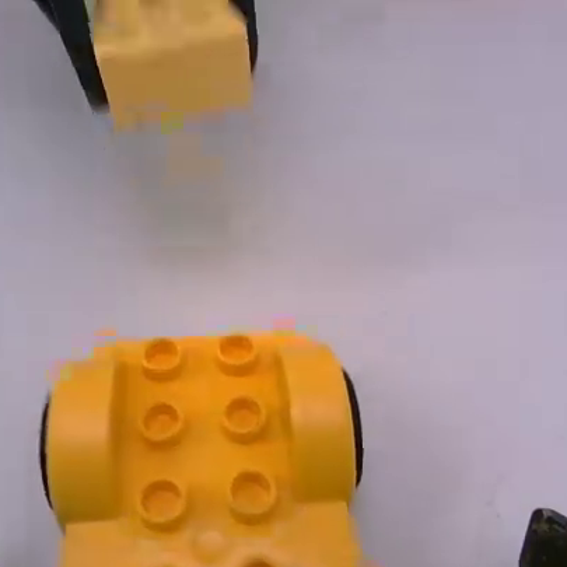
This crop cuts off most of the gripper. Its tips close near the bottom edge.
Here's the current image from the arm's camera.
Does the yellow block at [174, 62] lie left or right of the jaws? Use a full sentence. With the gripper as reference, the yellow block at [174, 62] sits to the left.
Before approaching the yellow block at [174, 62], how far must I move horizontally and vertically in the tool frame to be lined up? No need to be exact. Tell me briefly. Move 2 centimeters to the left and 8 centimeters up.
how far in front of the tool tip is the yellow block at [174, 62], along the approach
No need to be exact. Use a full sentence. Along where the gripper points, the separation between its tips and the yellow block at [174, 62] is 6 centimeters.
